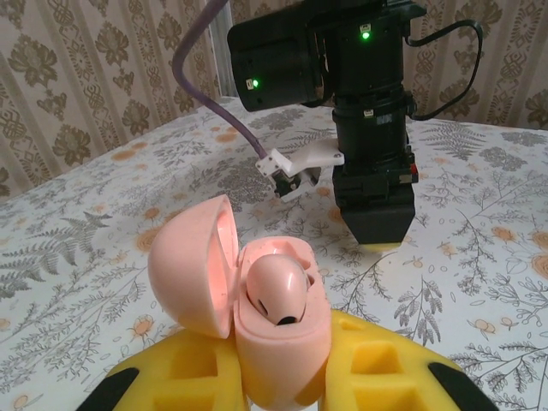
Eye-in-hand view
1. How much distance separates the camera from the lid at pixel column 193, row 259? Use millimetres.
61
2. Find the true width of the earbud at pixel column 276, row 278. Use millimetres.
12
